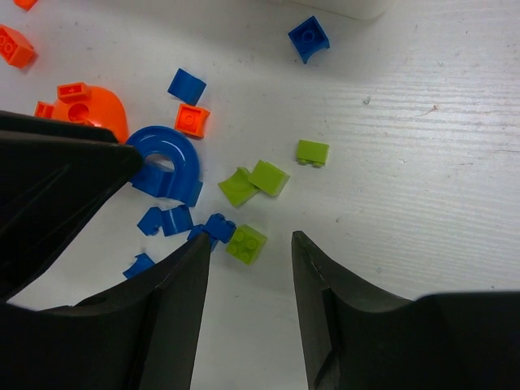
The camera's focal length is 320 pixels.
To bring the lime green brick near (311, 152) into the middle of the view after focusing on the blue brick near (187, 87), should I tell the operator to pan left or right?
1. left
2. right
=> 2.
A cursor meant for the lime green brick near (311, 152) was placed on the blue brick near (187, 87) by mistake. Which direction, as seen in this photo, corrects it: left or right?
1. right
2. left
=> 1.
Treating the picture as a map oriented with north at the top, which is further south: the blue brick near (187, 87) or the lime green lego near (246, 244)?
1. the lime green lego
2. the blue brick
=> 1.
